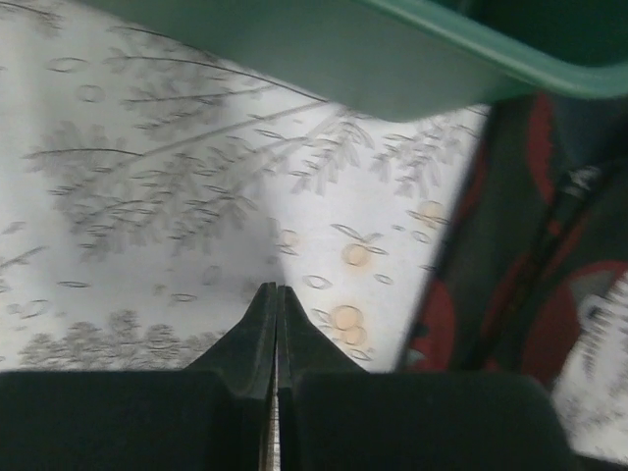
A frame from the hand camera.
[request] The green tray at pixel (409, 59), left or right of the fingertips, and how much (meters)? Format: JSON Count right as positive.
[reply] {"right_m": 0.030}
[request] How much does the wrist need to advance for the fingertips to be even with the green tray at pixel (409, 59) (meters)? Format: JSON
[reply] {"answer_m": 0.010}
